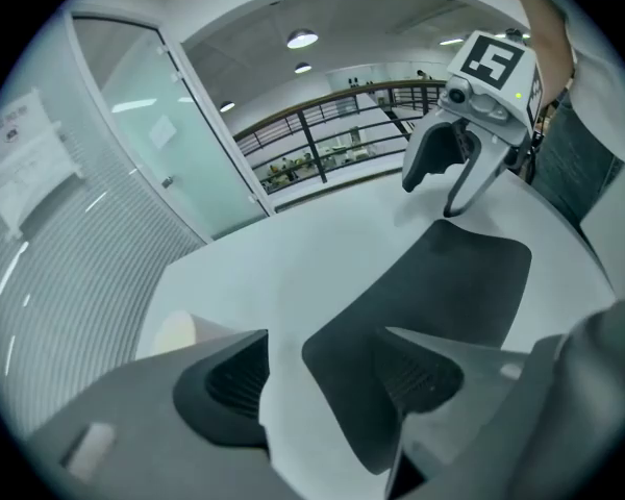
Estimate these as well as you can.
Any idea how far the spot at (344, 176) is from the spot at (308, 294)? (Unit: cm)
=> About 189.1 cm
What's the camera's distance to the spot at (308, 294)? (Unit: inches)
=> About 7.5 in
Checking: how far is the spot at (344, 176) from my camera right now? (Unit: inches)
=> About 70.1 in
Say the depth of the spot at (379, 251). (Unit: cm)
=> About 19.2 cm
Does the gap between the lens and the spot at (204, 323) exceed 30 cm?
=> No
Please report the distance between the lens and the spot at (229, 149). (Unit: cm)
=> About 125.4 cm
